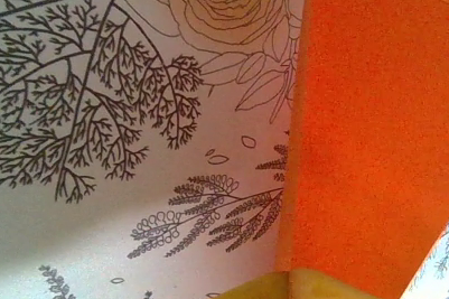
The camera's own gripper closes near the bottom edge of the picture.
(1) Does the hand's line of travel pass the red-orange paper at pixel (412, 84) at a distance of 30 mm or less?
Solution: No.
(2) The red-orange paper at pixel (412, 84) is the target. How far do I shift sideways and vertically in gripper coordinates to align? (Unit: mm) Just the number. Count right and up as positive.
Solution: [37, 27]
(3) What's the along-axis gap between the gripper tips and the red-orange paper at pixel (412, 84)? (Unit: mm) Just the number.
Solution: 56
